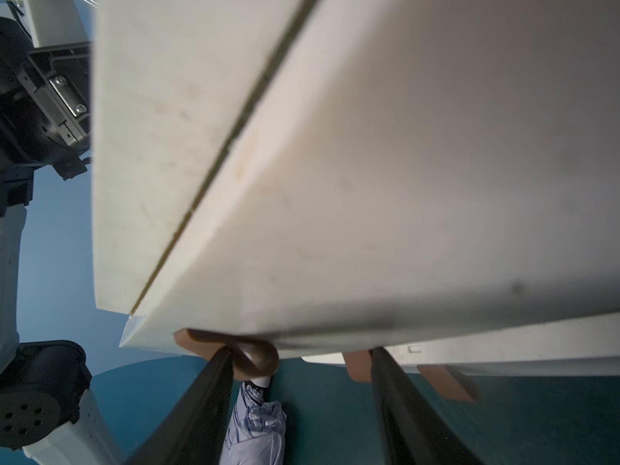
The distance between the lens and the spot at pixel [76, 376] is 31 centimeters.
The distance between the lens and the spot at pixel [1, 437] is 26 centimeters.
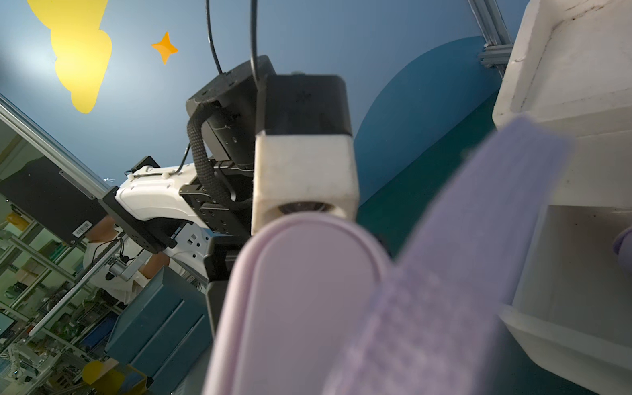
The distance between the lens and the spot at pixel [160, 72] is 63 centimeters.
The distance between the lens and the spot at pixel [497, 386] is 34 centimeters.
